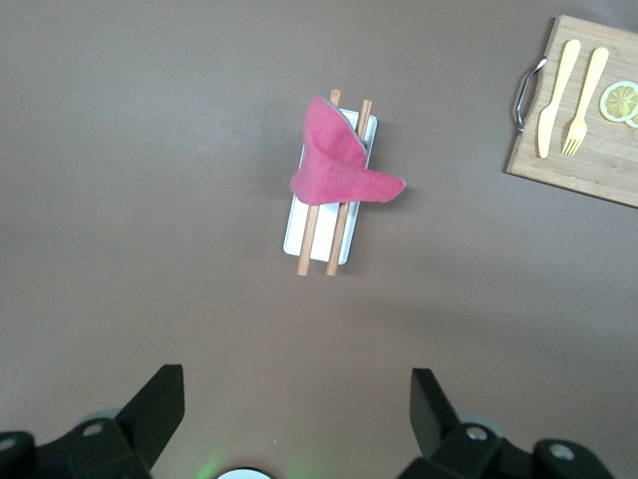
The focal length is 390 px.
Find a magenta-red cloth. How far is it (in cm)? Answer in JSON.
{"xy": [333, 175], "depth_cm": 48.6}
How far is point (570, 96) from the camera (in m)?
0.58
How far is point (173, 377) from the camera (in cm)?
14.2
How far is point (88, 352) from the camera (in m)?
0.67
